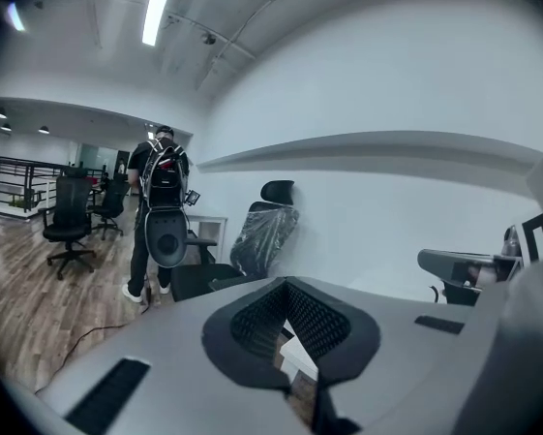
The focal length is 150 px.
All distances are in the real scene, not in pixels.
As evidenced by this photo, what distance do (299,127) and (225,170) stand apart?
145.6cm

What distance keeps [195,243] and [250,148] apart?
95.4 cm

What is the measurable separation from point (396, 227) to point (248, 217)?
1.048 m

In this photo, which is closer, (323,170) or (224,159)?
(323,170)

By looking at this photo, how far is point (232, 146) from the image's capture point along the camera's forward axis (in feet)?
5.136

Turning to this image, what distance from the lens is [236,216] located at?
169.9cm

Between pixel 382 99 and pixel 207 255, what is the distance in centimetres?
153.3

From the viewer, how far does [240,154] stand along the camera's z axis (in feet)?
4.872

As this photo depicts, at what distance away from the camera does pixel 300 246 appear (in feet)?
3.351

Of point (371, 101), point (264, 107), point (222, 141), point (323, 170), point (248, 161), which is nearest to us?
point (371, 101)

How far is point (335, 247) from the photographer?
0.837 metres

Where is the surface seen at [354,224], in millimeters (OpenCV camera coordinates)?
(473, 44, 756)

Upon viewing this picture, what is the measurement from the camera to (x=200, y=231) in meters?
2.552

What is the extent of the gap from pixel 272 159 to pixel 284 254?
0.859m

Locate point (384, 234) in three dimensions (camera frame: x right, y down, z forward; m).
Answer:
(0.585, 0.101, 0.633)

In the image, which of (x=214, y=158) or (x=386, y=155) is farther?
(x=214, y=158)

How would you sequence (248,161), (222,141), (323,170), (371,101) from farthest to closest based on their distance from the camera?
(222,141), (248,161), (323,170), (371,101)

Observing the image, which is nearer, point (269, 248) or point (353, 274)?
point (353, 274)

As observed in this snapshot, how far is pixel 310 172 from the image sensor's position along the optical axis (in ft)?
3.264

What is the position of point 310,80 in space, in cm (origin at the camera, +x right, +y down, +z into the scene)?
(27.3, -102.9, 81.0)

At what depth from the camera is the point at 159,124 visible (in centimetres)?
216.5

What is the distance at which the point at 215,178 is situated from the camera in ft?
7.508

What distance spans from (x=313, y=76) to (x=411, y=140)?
2.829 ft
